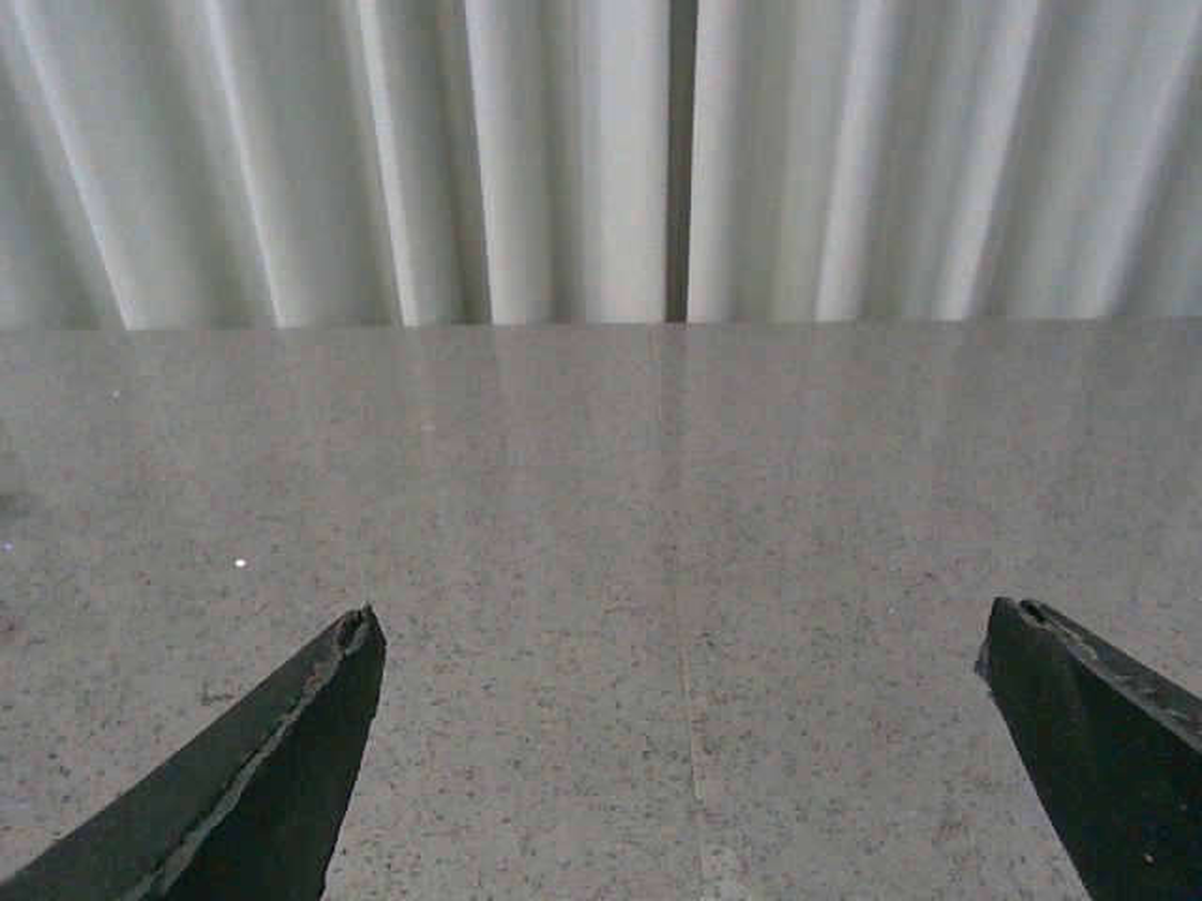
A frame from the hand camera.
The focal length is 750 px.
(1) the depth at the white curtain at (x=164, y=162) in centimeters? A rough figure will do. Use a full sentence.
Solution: The camera sees the white curtain at (x=164, y=162) at a depth of 63cm.
